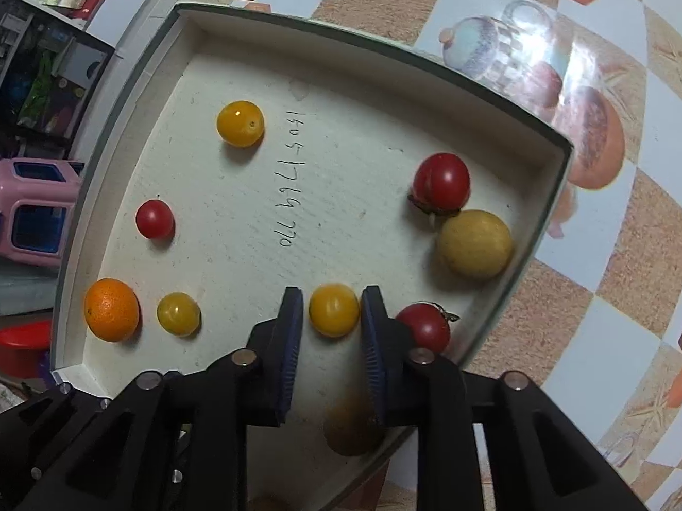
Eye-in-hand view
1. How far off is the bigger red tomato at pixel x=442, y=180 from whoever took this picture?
10.5 cm.
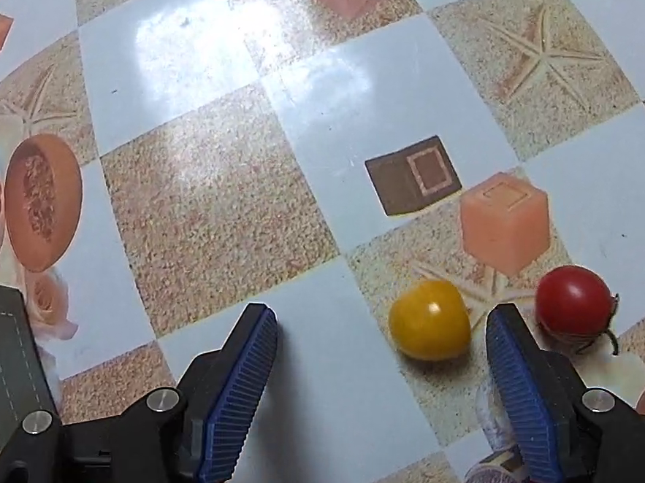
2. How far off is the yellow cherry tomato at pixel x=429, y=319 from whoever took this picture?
11.5 cm.
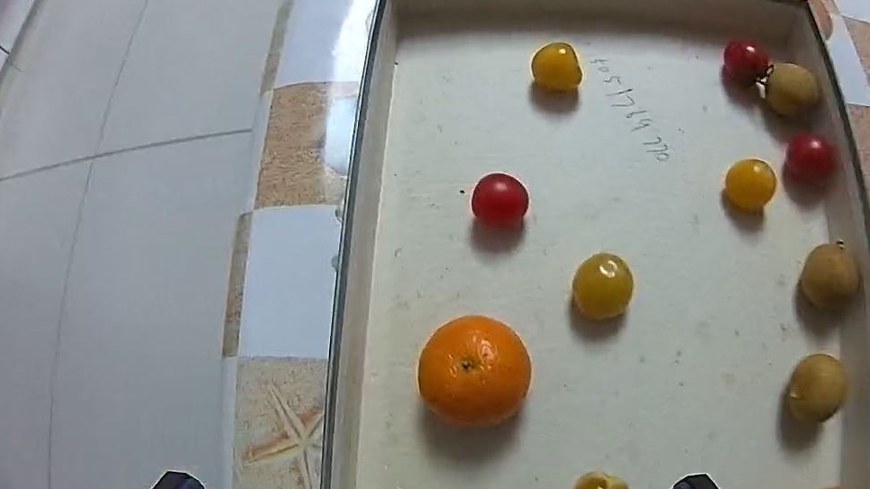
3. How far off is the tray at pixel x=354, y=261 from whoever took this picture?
20.4 cm.
